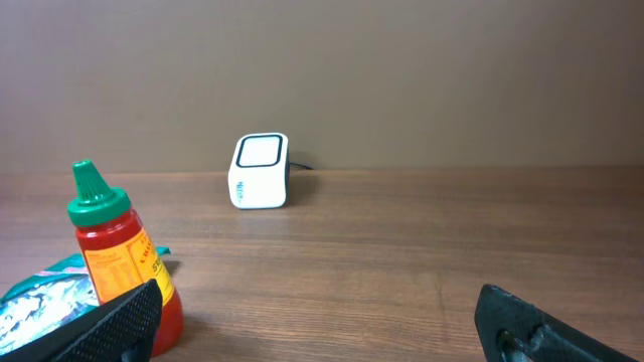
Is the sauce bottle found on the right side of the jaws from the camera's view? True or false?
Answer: false
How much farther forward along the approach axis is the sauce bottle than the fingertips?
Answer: 138 mm
